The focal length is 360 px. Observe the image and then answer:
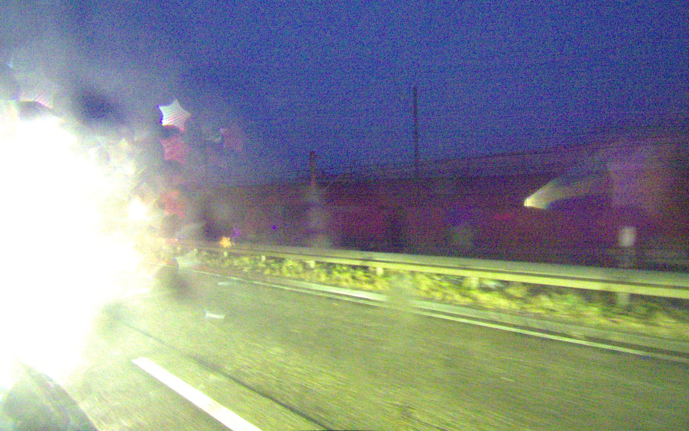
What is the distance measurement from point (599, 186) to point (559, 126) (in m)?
8.66

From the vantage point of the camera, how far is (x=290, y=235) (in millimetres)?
39570

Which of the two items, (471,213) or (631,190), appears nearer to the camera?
(631,190)

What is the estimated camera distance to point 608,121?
1910 cm

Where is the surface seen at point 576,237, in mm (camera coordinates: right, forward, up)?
(13570, 20509, -1297)

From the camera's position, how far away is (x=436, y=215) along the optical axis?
26707 millimetres

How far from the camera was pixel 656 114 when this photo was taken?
58.3ft

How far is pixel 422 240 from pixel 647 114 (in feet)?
49.0

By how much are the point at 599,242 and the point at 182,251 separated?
21.2 m

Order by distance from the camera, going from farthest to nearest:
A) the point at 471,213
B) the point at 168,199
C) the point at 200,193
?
the point at 168,199 > the point at 200,193 > the point at 471,213

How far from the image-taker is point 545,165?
849 inches

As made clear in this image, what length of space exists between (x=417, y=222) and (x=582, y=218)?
35.4 ft

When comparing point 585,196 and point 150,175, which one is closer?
point 585,196

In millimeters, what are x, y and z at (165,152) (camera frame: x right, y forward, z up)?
(-8496, 17567, 2966)

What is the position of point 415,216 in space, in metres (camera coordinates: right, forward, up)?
(5.94, 28.00, -0.19)

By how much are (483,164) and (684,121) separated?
983 centimetres

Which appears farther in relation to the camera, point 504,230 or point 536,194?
point 504,230

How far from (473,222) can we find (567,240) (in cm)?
560

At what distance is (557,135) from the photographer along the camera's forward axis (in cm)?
2088

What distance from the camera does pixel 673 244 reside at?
695 inches

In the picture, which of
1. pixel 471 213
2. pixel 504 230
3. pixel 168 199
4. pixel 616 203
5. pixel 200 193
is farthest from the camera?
pixel 168 199

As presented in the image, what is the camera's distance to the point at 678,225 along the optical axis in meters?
17.5

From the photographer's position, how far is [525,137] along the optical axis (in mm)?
21928
